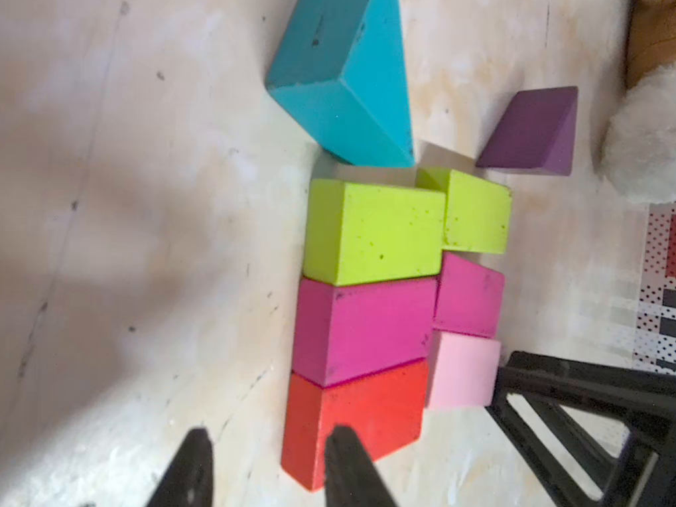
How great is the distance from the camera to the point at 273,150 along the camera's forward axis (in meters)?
0.128

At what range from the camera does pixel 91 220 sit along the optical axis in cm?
9.1

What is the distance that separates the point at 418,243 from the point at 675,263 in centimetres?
54.1

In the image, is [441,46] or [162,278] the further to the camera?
[441,46]

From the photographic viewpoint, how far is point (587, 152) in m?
0.357

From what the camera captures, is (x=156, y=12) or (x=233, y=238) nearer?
(x=156, y=12)

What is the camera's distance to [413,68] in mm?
176

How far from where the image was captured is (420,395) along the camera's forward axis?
18.1cm

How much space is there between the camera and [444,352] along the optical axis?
0.629ft

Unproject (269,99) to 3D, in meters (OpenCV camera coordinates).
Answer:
(-0.020, -0.042, 0.124)

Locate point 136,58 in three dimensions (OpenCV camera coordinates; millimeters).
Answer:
(-46, -42, 93)

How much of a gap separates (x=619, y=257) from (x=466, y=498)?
302mm

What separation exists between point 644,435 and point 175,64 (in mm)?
213

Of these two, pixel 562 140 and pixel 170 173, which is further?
pixel 562 140

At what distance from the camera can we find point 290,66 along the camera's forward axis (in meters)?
0.117

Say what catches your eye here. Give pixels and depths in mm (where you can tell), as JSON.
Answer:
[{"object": "purple triangle", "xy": [533, 130], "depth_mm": 226}, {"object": "teal triangle", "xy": [347, 54], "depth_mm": 105}, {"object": "red block", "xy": [353, 421]}]

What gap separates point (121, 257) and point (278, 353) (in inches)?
2.39

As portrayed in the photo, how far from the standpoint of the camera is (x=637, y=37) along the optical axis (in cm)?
38.9
